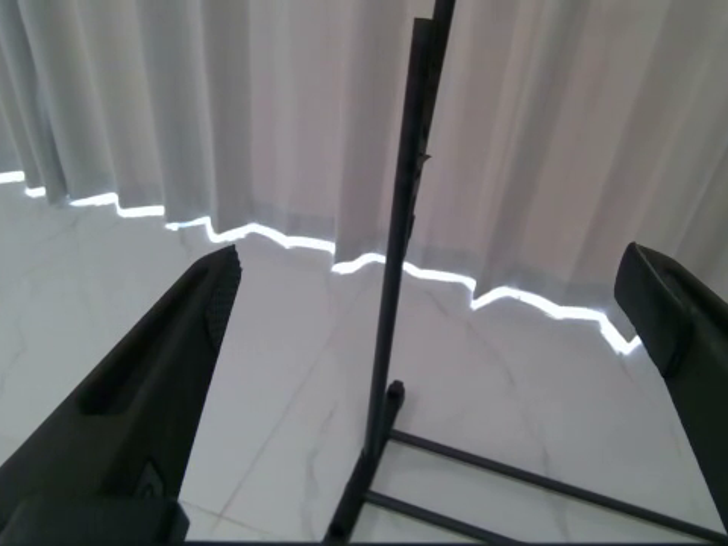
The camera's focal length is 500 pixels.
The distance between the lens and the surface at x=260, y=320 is 1.19 m.
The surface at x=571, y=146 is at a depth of 1.12 m.
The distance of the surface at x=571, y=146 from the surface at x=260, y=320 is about 0.83 m.
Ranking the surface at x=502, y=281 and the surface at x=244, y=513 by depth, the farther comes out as the surface at x=502, y=281.
